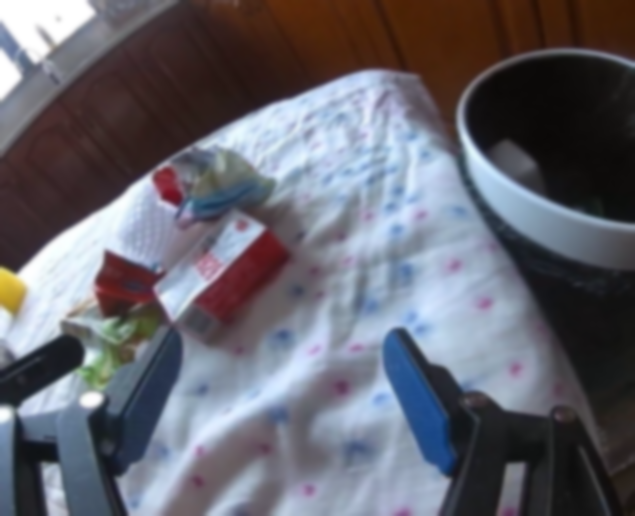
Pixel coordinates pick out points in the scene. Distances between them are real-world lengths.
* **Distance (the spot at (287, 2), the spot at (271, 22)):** 142 millimeters.
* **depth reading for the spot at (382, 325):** 164 millimeters.
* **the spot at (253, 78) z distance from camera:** 1296 millimeters.
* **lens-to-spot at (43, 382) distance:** 101 millimeters.
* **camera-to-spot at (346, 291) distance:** 184 millimeters.
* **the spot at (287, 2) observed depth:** 776 millimeters.
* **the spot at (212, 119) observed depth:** 1400 millimeters.
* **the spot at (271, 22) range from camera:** 901 millimeters.
